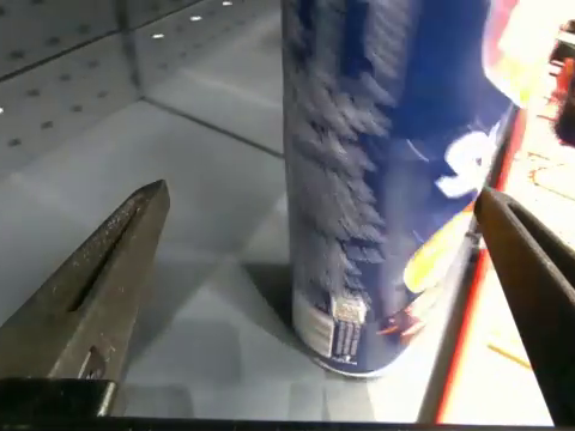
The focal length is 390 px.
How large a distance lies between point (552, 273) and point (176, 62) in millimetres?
329

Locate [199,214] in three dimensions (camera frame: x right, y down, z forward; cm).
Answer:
(-5.1, 0.0, 22.9)

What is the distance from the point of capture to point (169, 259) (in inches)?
8.09

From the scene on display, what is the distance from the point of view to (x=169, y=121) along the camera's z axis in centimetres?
29.0

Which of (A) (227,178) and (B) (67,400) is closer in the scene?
(B) (67,400)

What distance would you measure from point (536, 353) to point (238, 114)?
25.9cm

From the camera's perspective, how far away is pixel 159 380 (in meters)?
0.16

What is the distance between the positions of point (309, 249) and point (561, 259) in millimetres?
70

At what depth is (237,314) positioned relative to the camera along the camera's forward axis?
19.1 centimetres

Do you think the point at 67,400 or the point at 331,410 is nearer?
the point at 67,400

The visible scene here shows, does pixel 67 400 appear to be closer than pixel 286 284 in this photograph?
Yes

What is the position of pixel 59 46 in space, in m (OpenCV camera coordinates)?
(-0.147, -0.109, 0.251)

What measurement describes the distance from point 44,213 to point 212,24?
0.24m

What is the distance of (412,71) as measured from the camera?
0.267 ft

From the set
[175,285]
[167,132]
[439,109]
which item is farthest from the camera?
[167,132]

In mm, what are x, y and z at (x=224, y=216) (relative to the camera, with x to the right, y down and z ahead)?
(-37, 0, 232)

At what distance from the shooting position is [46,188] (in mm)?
229

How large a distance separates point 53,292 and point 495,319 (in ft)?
0.70

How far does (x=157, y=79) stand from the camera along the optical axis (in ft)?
1.07

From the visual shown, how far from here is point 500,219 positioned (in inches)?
4.32

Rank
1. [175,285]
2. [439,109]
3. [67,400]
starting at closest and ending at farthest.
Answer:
1. [67,400]
2. [439,109]
3. [175,285]

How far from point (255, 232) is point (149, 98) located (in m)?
0.16

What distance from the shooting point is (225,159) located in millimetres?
267
